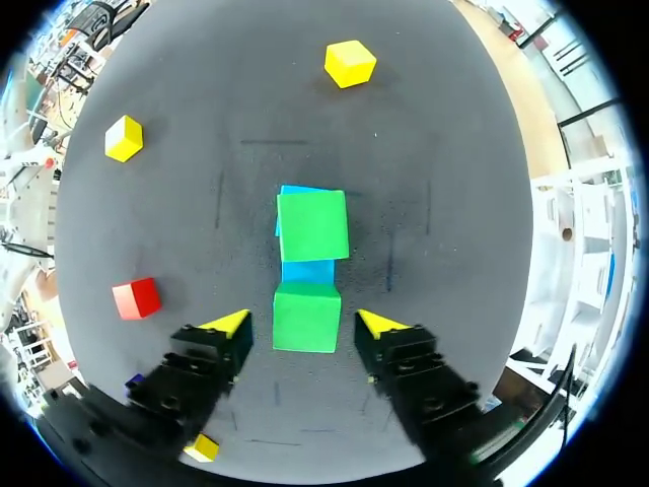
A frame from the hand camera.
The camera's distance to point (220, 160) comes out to 14.7 cm.
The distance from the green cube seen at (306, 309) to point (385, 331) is 3.5 cm.
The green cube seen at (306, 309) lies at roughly 9.1 cm from the camera.
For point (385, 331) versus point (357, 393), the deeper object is point (357, 393).
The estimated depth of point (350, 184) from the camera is 14.7 cm.
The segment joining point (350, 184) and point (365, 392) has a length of 17.4 cm.
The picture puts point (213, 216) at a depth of 14.7 cm.
